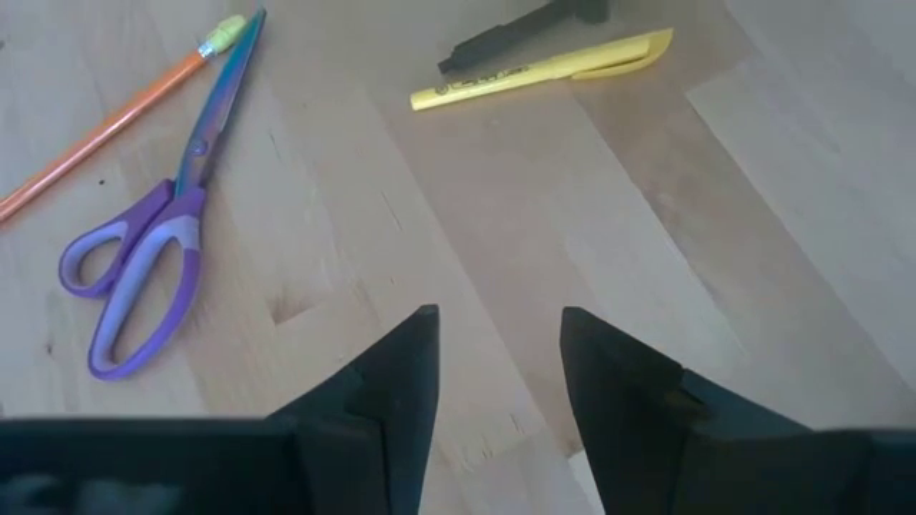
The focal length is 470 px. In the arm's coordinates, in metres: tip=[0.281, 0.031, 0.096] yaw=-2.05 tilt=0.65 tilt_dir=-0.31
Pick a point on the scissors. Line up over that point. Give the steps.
Scissors: at (161, 221)
Going straight down, the gripper lands at: (510, 361)
Error right in the image ≈ -0.174 m
Error up in the image ≈ 0.070 m
Image right, in the arm's axes = (cos(yaw), sin(yaw)) = (cos(-2.05), sin(-2.05)) = (-0.461, -0.887)
Image up, in the arm's axes = (-sin(yaw), cos(yaw)) = (0.887, -0.461)
Move = error right × image right + error up × image up = -0.174 × (-0.461, -0.887) + 0.070 × (0.887, -0.461) = (0.142, 0.122) m
Target = tip + move = (0.281, 0.031) + (0.142, 0.122) = (0.423, 0.153) m
Distance to move = √(0.142² + 0.122²) = 0.187 m
Lined up before moving (within 0.02 m)? 0.187 ≥ 0.02, so no
